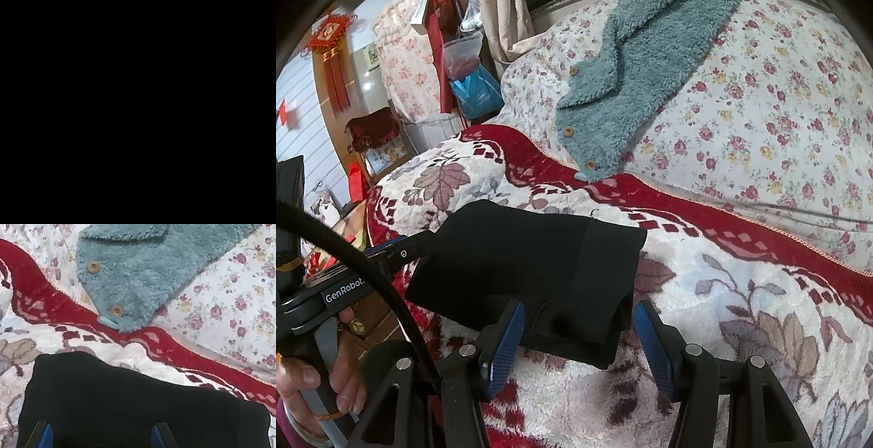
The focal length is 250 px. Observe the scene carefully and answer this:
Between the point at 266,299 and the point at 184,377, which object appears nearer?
the point at 184,377

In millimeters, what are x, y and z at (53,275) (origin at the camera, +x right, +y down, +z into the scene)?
(-201, -152, 563)

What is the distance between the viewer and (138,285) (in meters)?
0.497

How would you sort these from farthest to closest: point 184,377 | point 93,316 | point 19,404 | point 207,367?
1. point 93,316
2. point 207,367
3. point 184,377
4. point 19,404

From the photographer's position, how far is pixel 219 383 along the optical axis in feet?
1.318

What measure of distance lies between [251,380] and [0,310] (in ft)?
1.678

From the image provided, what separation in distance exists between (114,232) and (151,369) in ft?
1.061

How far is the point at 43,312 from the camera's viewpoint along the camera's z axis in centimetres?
48.2

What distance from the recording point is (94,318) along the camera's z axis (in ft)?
1.693

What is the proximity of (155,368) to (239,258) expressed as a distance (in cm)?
33.3

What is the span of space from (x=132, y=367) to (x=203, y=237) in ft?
1.138

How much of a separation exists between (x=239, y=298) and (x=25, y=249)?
53.6cm

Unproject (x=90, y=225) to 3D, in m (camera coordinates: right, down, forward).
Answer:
(-0.104, -0.270, 0.543)

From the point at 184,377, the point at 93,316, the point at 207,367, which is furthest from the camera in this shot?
the point at 93,316

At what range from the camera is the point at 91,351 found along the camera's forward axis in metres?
0.380

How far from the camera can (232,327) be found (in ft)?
1.619

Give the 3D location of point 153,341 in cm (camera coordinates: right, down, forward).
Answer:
(2.7, 1.0, 43.4)

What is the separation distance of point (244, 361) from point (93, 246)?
416mm

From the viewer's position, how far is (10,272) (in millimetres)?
452

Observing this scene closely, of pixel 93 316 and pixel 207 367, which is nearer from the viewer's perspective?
pixel 207 367

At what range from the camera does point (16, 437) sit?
205mm

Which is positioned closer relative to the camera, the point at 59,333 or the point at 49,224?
the point at 59,333

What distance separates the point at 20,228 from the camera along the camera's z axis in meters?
0.599
